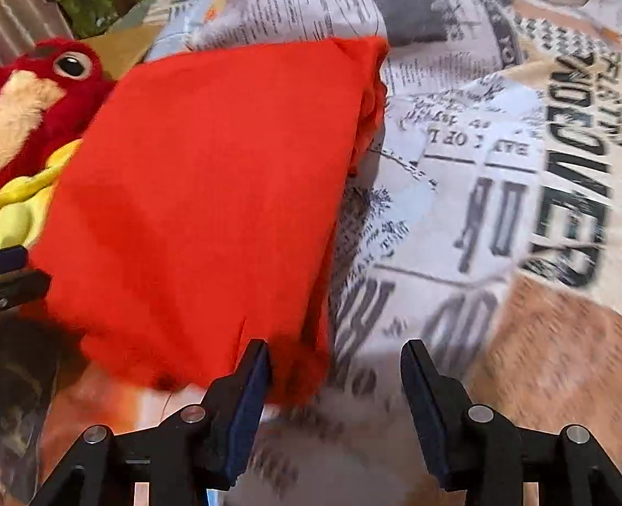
Which one is farther, camera-wise: the red garment at x=211, y=210 or the printed bedspread at x=562, y=210? Answer in JSON. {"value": "red garment"}
Is it more than 100 mm from the camera to the point at x=154, y=116? Answer in JSON. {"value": true}
Need the farther of the point at x=161, y=76 and the point at x=129, y=38 from the camera. Answer in JSON. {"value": "point at x=129, y=38"}
How far does the camera sit from the point at x=517, y=203 (mm)? Roughly is fine. Answer in JSON. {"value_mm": 131}
Taking 500 mm as the threshold, is the point at x=509, y=43 beyond it from the camera? Answer in JSON. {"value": false}
please estimate depth for the point at x=71, y=212
Measure in mm. Roughly is fine. Answer in JSON. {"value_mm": 190}
I'd like the distance from the camera to the point at x=472, y=141. Measure in mm. Roughly is fine. Answer in JSON. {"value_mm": 157}
What is the Euclidean distance between the red garment at x=211, y=210 and the printed bedspread at x=562, y=210 (mm)? Roughly is fine. Answer in JSON. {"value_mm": 169}
